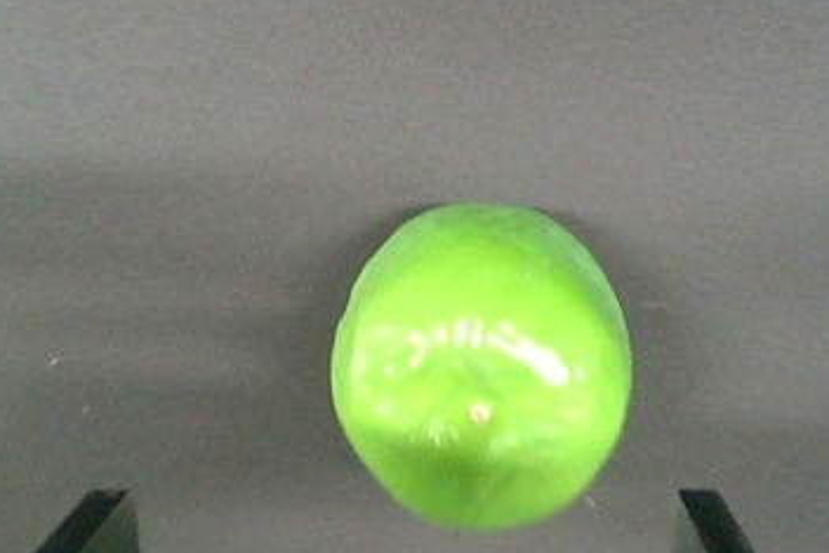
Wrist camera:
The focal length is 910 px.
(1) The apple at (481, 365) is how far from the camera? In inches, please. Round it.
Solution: Maybe 8 inches.
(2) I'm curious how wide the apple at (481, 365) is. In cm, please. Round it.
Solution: Probably around 7 centimetres.
